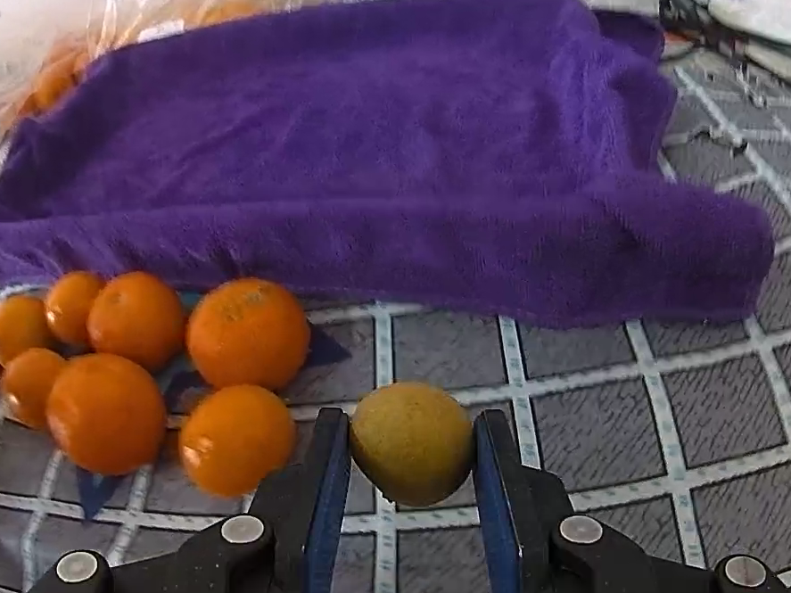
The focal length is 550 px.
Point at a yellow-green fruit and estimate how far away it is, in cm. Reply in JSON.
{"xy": [412, 445], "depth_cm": 10.4}
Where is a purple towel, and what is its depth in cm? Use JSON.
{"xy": [442, 152], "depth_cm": 24.4}
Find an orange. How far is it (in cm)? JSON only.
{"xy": [239, 433], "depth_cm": 14.5}
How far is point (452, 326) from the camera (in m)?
0.187
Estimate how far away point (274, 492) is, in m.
0.087
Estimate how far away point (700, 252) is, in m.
0.156
